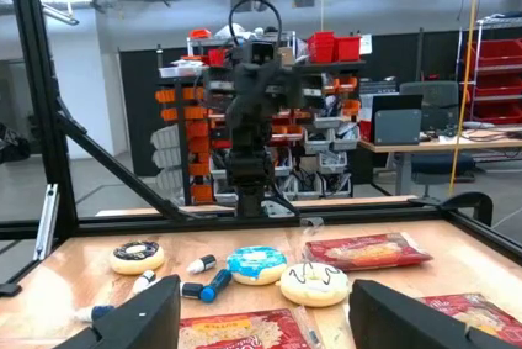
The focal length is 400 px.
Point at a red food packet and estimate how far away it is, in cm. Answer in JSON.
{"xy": [467, 306], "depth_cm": 42.5}
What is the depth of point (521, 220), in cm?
307.3
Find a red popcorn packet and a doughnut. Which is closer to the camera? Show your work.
Red popcorn packet: at (383, 250), depth ≈ 60.1 cm
Doughnut: at (256, 263), depth ≈ 54.2 cm
Comparison: 54.2 < 60.1
Closer to the camera: doughnut
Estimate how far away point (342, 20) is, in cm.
371.3
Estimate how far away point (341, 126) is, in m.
2.267
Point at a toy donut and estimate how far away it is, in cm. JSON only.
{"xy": [314, 284], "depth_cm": 48.4}
